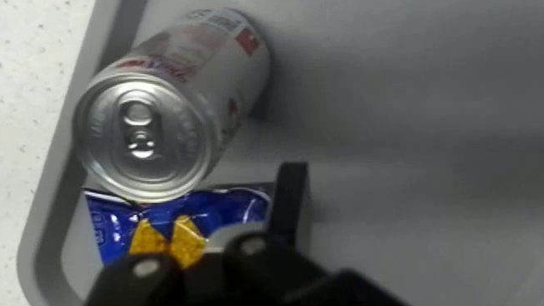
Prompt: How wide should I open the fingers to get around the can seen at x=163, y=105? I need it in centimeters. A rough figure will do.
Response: ~5 cm

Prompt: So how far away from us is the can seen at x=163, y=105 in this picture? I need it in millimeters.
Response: ~224 mm

